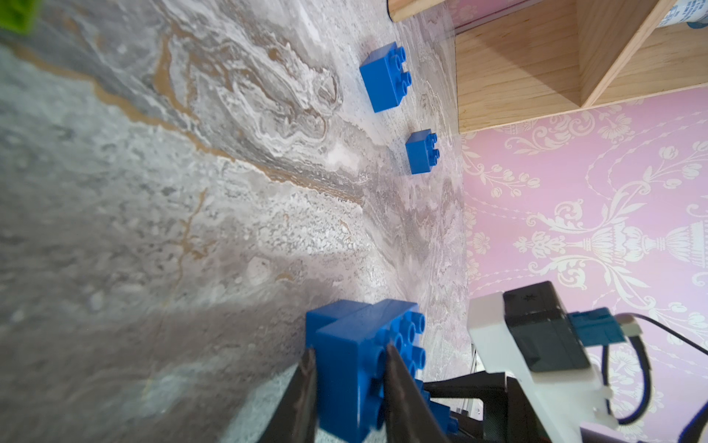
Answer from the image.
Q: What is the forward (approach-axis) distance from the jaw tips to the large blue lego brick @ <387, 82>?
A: Estimated 12.9 cm.
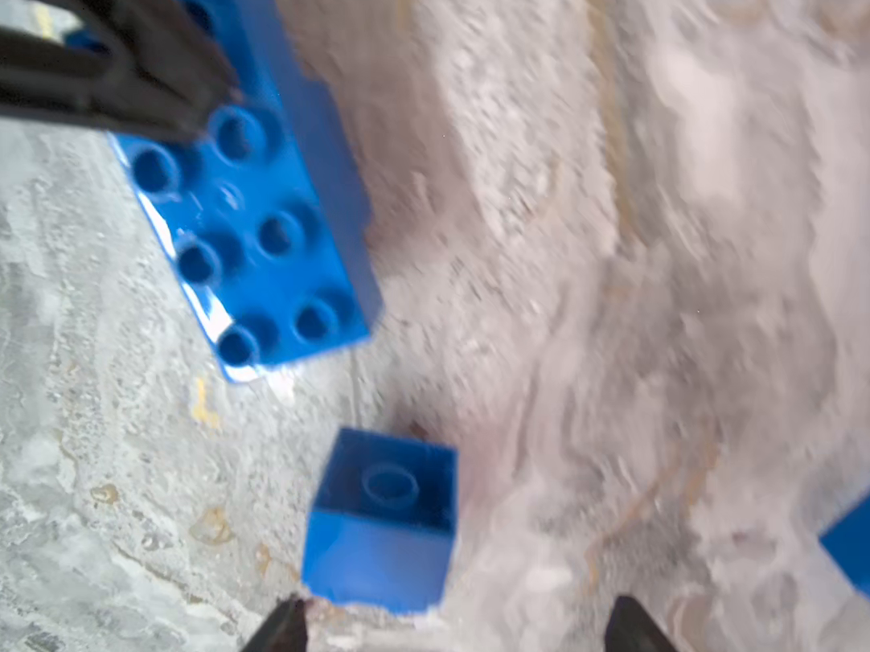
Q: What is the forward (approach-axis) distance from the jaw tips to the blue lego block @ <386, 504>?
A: Estimated 2.8 cm.
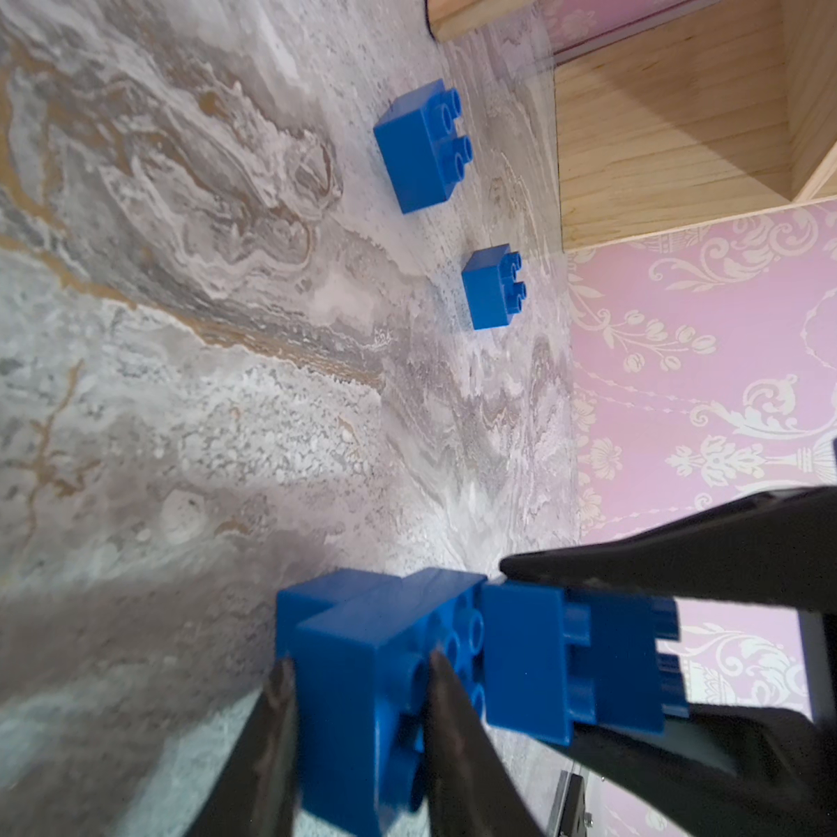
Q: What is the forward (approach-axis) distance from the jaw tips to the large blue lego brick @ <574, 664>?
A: Estimated 1.6 cm.
